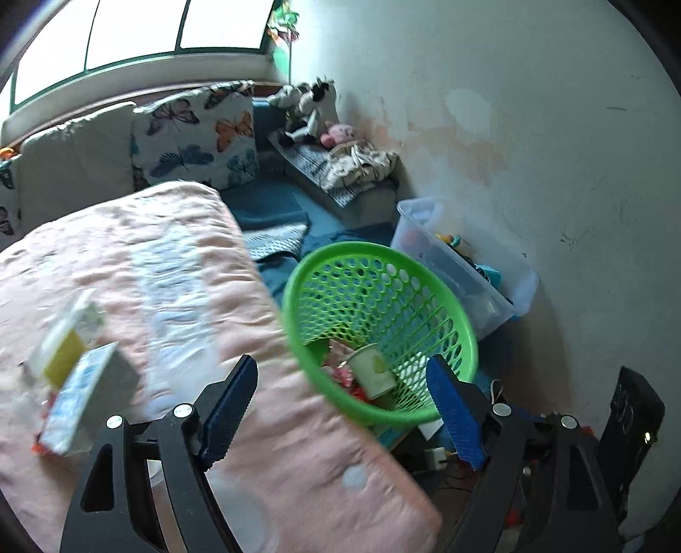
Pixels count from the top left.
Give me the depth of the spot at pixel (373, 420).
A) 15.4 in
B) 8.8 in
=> B
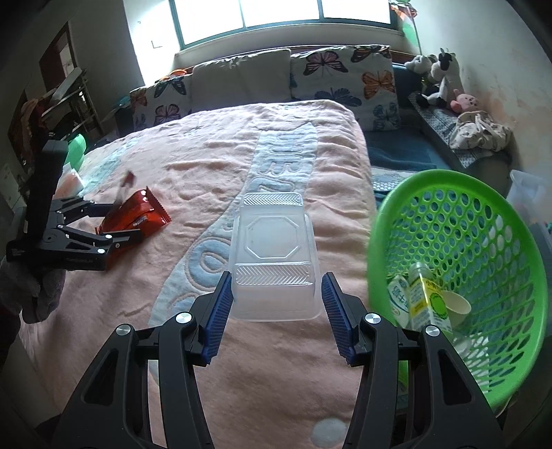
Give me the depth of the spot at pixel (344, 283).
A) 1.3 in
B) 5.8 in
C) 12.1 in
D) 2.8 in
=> B
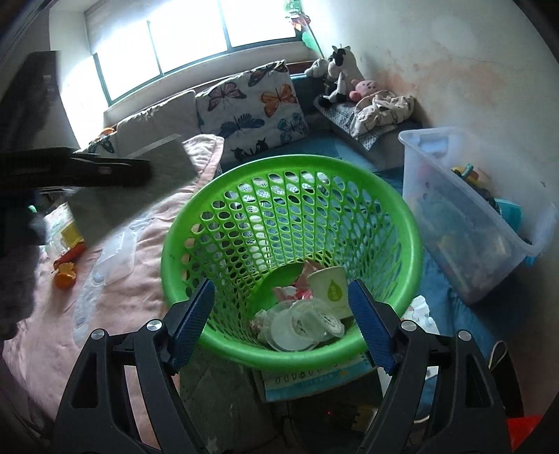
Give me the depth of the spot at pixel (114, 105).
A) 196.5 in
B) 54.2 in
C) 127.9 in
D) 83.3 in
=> B
